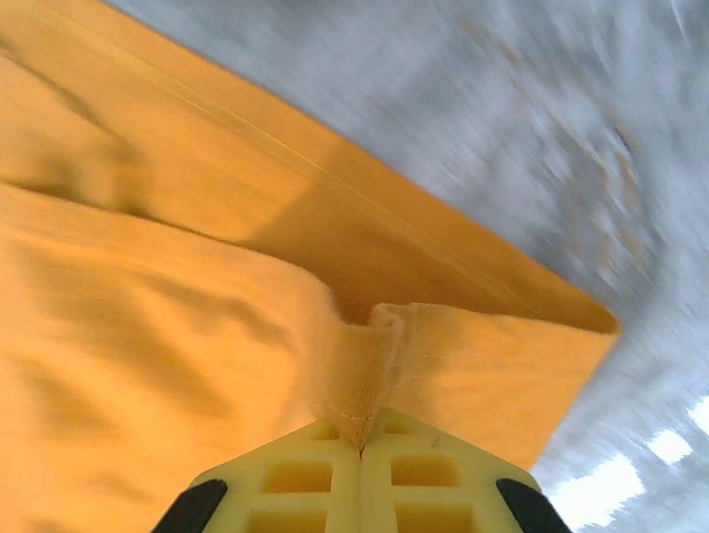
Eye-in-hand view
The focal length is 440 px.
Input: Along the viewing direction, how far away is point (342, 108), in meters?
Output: Approx. 0.176 meters.
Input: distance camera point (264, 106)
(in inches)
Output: Approx. 7.2 inches.
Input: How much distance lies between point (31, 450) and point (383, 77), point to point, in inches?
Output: Approx. 9.7 inches.
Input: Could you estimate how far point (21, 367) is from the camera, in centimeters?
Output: Approx. 21.6 centimeters.
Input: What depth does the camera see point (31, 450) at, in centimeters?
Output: Approx. 22.0 centimeters.
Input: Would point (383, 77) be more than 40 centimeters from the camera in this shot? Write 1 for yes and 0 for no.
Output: 0
